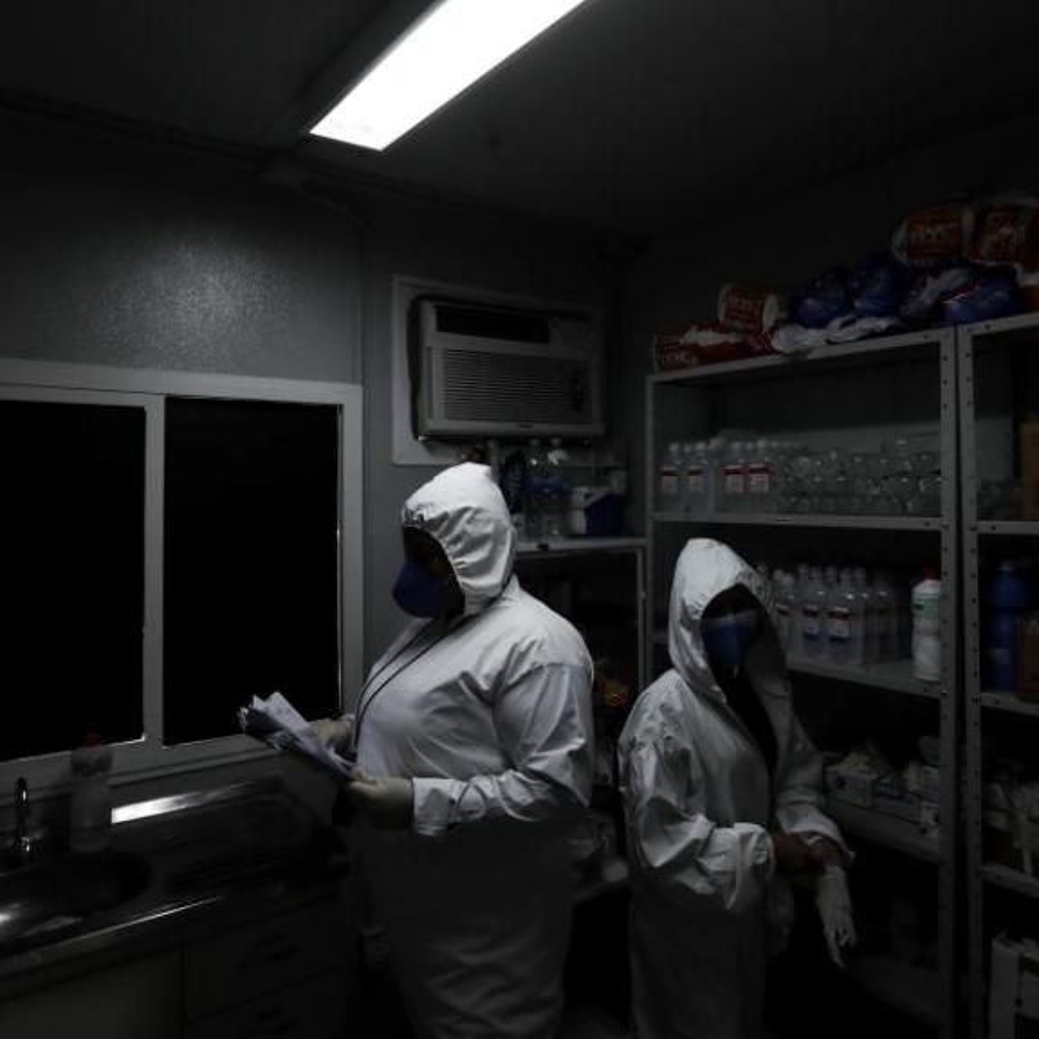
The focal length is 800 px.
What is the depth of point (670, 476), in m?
2.576
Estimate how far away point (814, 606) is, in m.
2.176
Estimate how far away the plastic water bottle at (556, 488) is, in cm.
281.6
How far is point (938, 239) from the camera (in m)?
1.911
